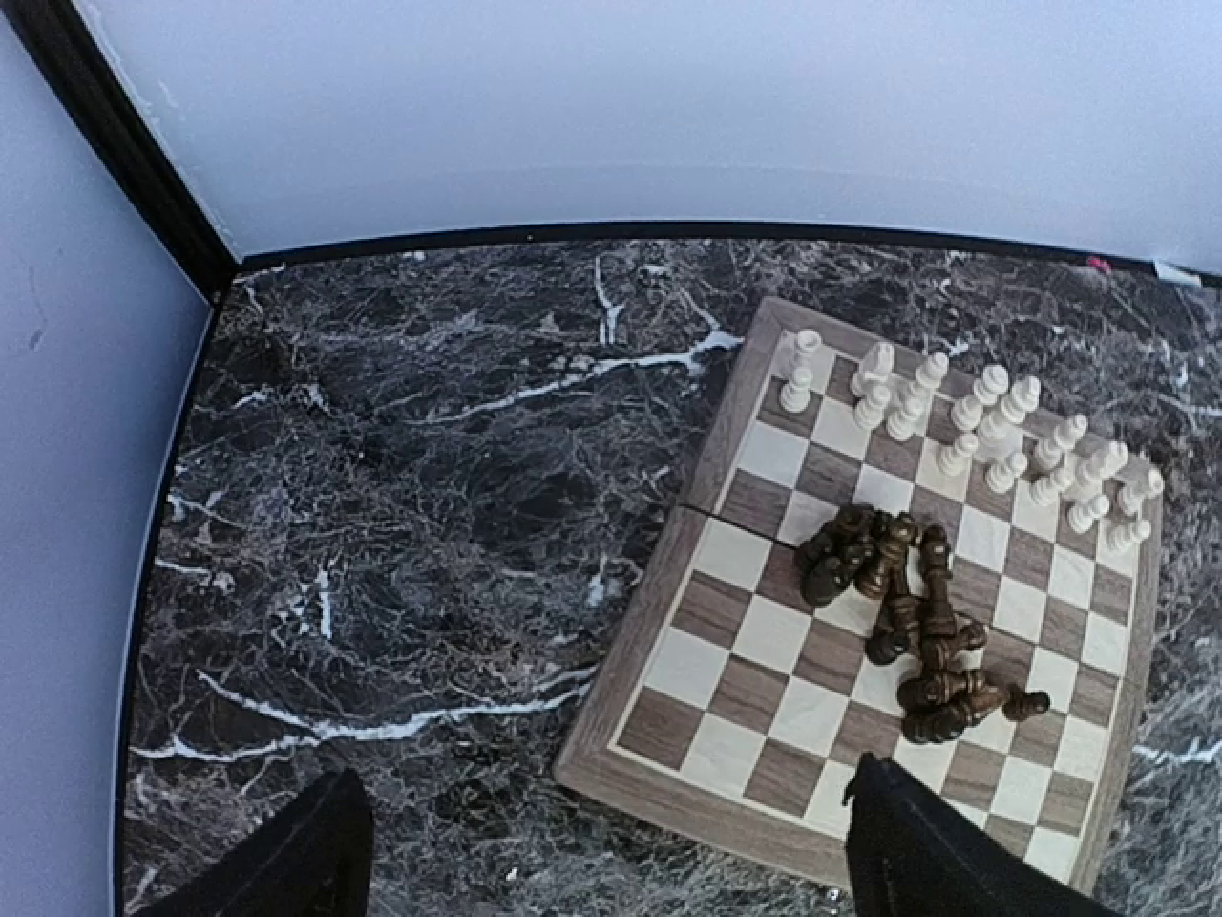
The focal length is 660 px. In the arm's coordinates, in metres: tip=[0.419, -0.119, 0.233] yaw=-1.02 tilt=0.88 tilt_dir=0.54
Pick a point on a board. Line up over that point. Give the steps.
Board: pixel (736, 705)
Spot straight below the gripper: (606, 779)
Error right in the image ≈ 0.058 m
Error up in the image ≈ 0.032 m
Image right, in the arm's axes = (cos(yaw), sin(yaw)) = (cos(-1.02), sin(-1.02)) = (0.523, -0.852)
Image up, in the arm's axes = (-sin(yaw), cos(yaw)) = (0.852, 0.523)
Move = error right × image right + error up × image up = 0.058 × (0.523, -0.852) + 0.032 × (0.852, 0.523) = (0.058, -0.033) m
Goal = tip + move = (0.419, -0.119) + (0.058, -0.033) = (0.477, -0.152) m
Length of the move = √(0.058² + (-0.033)²) = 0.067 m
Already lined up (within 0.02 m)? 0.067 ≥ 0.02, so no
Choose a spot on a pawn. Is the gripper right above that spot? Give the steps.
Pawn: pixel (1089, 511)
Spot straight below the gripper: (606, 779)
Error right in the image ≈ 0.264 m
Error up in the image ≈ 0.107 m
Image right, in the arm's axes = (cos(yaw), sin(yaw)) = (cos(-1.02), sin(-1.02)) = (0.523, -0.852)
Image up, in the arm's axes = (-sin(yaw), cos(yaw)) = (0.852, 0.523)
Move = error right × image right + error up × image up = 0.264 × (0.523, -0.852) + 0.107 × (0.852, 0.523) = (0.229, -0.169) m
Goal = tip + move = (0.419, -0.119) + (0.229, -0.169) = (0.648, -0.288) m
Length of the move = √(0.229² + (-0.169)²) = 0.285 m
Lined up (within 0.02 m)? 0.285 ≥ 0.02, so no
